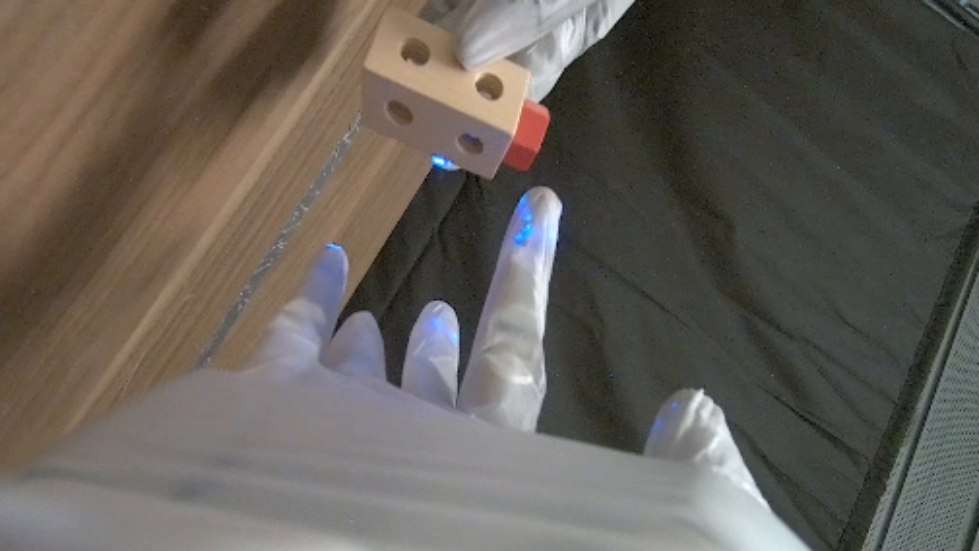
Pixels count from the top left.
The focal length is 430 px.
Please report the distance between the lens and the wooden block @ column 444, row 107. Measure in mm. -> Depth: 163 mm.
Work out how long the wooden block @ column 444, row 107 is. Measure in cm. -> Roughly 6.0 cm.
